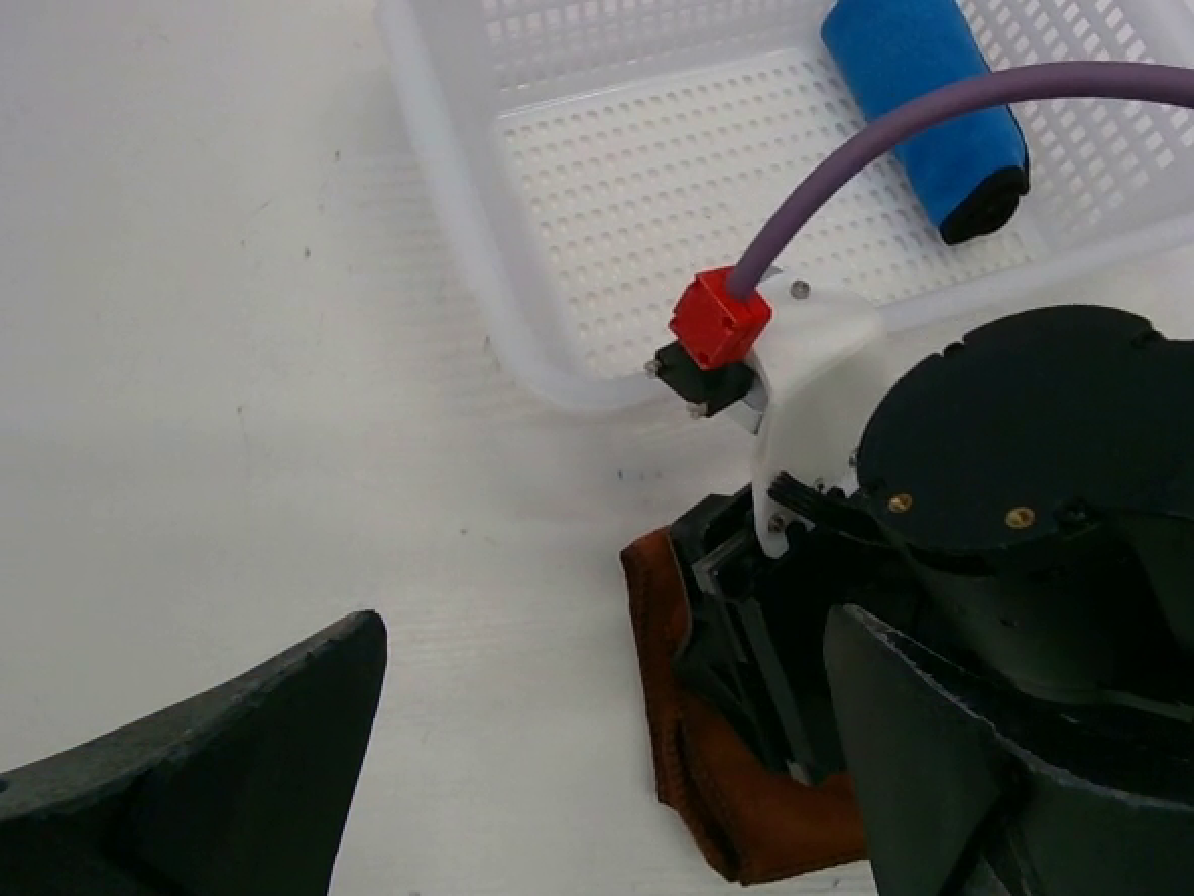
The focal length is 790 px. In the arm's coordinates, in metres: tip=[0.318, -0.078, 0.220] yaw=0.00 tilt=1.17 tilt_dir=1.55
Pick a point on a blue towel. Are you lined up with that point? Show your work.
Blue towel: at (894, 49)
Spot straight below the gripper: (598, 698)
Error right in the image ≈ 0.152 m
Error up in the image ≈ 0.335 m
Image right, in the arm's axes = (cos(yaw), sin(yaw)) = (cos(0.00), sin(0.00)) = (1.000, 0.000)
Image up, in the arm's axes = (-sin(yaw), cos(yaw)) = (0.000, 1.000)
Move = error right × image right + error up × image up = 0.152 × (1.000, 0.000) + 0.335 × (0.000, 1.000) = (0.152, 0.335) m
Target = tip + move = (0.318, -0.078) + (0.152, 0.335) = (0.470, 0.257) m
Length of the move = √(0.152² + 0.335²) = 0.368 m
Lined up (within 0.02 m)? 0.368 ≥ 0.02, so no
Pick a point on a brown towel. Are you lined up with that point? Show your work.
Brown towel: at (761, 826)
Spot straight below the gripper: (598, 698)
Error right in the image ≈ 0.067 m
Error up in the image ≈ -0.051 m
Image right, in the arm's axes = (cos(yaw), sin(yaw)) = (cos(0.00), sin(0.00)) = (1.000, 0.000)
Image up, in the arm's axes = (-sin(yaw), cos(yaw)) = (0.000, 1.000)
Move = error right × image right + error up × image up = 0.067 × (1.000, 0.000) + (-0.051) × (0.000, 1.000) = (0.067, -0.051) m
Target = tip + move = (0.318, -0.078) + (0.067, -0.051) = (0.385, -0.129) m
Length of the move = √(0.067² + (-0.051)²) = 0.084 m
Lined up (within 0.02 m)? 0.084 ≥ 0.02, so no
